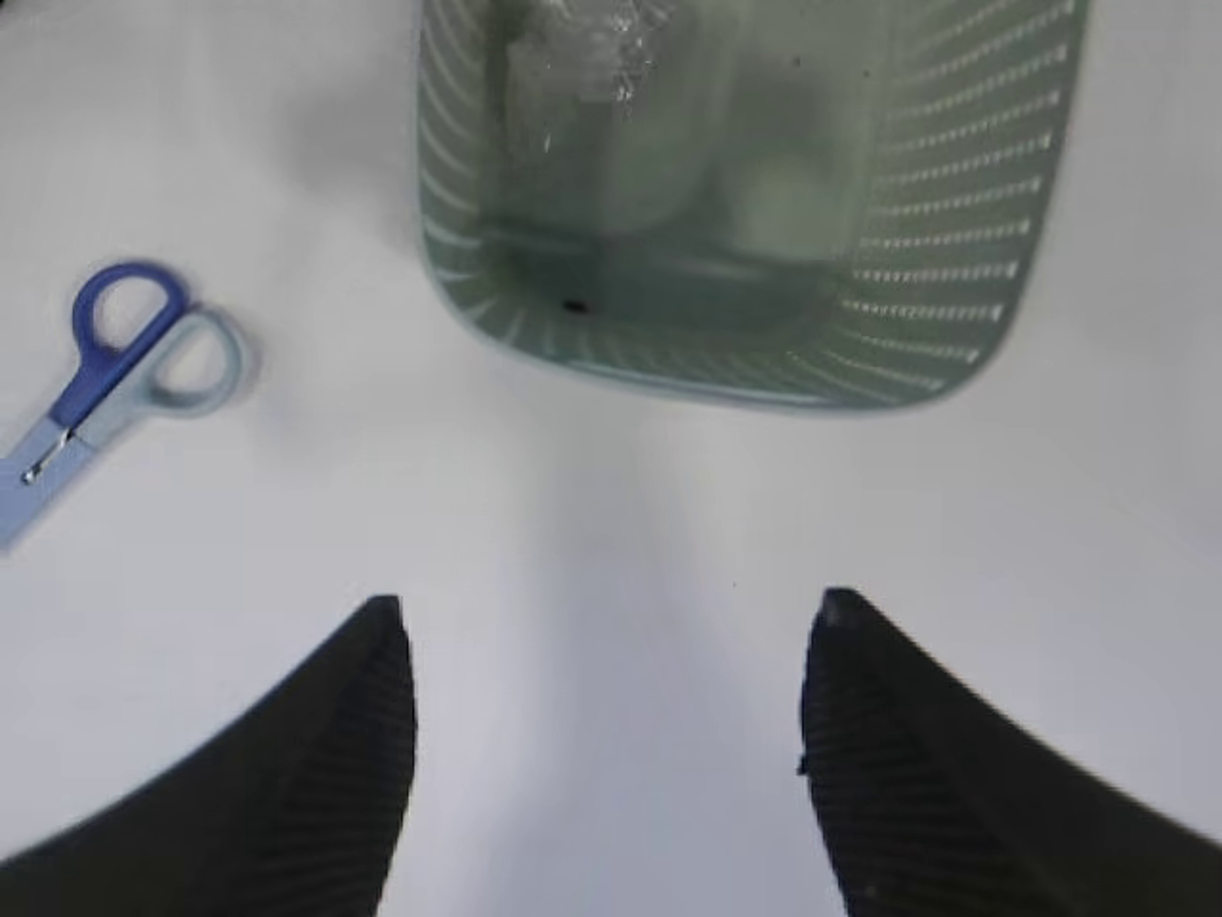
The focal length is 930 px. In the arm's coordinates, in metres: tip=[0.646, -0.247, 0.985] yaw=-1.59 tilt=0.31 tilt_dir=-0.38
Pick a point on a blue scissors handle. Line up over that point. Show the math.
Blue scissors handle: at (104, 363)
Going straight down, the gripper lands at: (528, 421)
Error right in the picture: about -0.125 m
Error up in the picture: about 0.020 m
Picture right, in the arm's axes = (cos(yaw), sin(yaw)) = (cos(-1.59), sin(-1.59)) = (-0.019, -1.000)
Picture up, in the arm's axes = (-sin(yaw), cos(yaw)) = (1.000, -0.019)
Move = error right * picture right + error up * picture up = -0.125 * (-0.019, -1.000) + 0.020 * (1.000, -0.019) = (0.022, 0.125) m
Target = tip + move = (0.646, -0.247) + (0.022, 0.125) = (0.668, -0.122) m
Length of the move = sqrt(0.022^2 + 0.125^2) = 0.127 m
Lined up before the move (within 0.02 m)? 0.127 >= 0.02, so no
